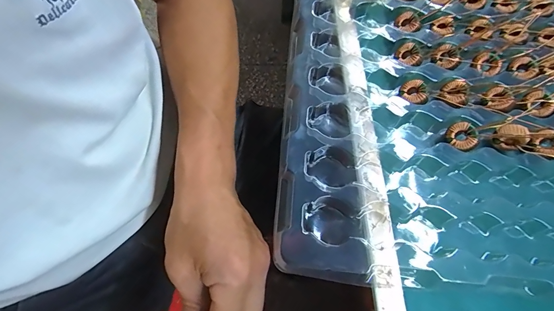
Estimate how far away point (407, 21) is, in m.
0.269
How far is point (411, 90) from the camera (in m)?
0.238
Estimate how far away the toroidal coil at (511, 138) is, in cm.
23.0
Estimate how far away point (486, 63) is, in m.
0.254
